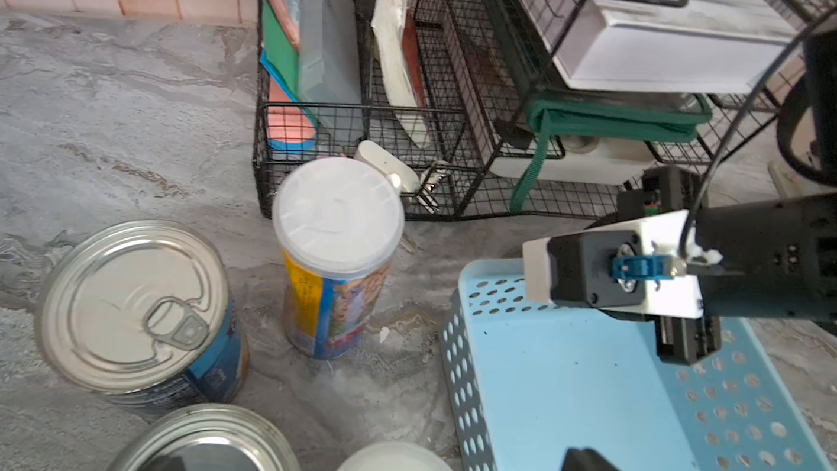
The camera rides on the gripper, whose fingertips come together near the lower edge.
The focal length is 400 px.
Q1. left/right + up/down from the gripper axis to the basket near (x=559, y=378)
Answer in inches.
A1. Move the gripper 5.9 in to the right and 6.0 in down.

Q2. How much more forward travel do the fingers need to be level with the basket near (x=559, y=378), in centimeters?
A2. Roughly 17.8 cm ahead of the tips.

